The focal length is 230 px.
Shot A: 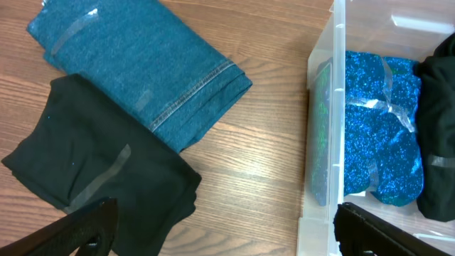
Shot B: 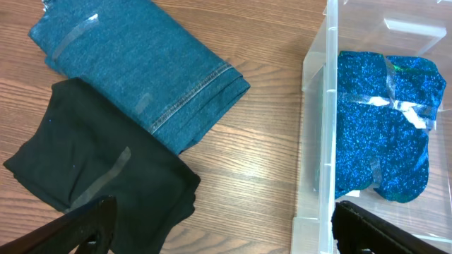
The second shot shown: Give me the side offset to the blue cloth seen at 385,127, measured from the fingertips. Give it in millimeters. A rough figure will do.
It's 226 millimeters right.

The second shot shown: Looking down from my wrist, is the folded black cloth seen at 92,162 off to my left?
Yep.

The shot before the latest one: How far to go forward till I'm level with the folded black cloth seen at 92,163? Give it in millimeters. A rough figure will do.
Roughly 175 millimeters ahead of the tips.

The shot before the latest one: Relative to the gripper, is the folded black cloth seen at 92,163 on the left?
Yep.

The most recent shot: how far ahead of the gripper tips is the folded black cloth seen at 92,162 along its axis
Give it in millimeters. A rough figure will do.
About 178 millimeters along the axis.

